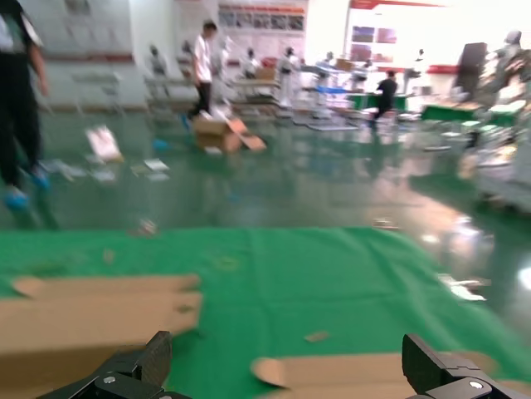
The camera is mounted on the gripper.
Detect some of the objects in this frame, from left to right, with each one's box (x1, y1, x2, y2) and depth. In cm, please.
- open cardboard box: [0, 275, 202, 399], 40.3 cm
- green table: [0, 228, 531, 399], 57.2 cm
- whiteboard: [19, 0, 133, 57], 627.3 cm
- white paper bag: [87, 126, 123, 161], 370.5 cm
- humanoid robot: [146, 45, 169, 96], 665.9 cm
- open cardboard box: [192, 116, 266, 153], 423.3 cm
- humanoid robot: [212, 38, 230, 103], 547.3 cm
- humanoid robot: [241, 48, 260, 79], 677.5 cm
- open cardboard box: [252, 352, 531, 399], 41.1 cm
- humanoid robot: [276, 47, 300, 109], 682.5 cm
- humanoid robot: [316, 52, 334, 86], 678.0 cm
- green table: [347, 93, 407, 111], 676.4 cm
- humanoid robot: [348, 60, 373, 92], 672.5 cm
- humanoid robot: [403, 49, 426, 95], 672.5 cm
- green table: [421, 105, 519, 127], 476.9 cm

